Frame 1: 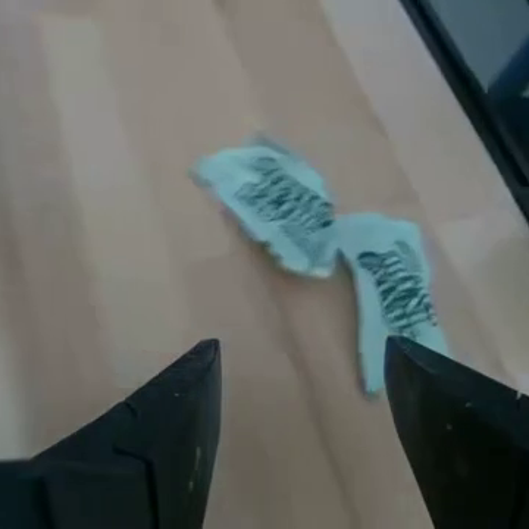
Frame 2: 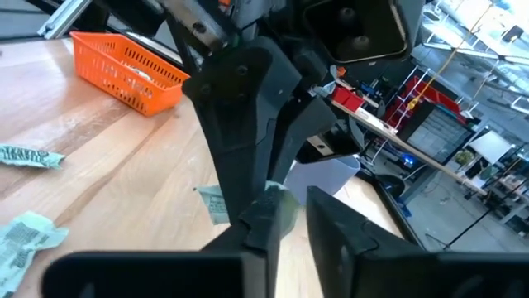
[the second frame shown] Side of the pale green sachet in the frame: left.
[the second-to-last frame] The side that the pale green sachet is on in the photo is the right.
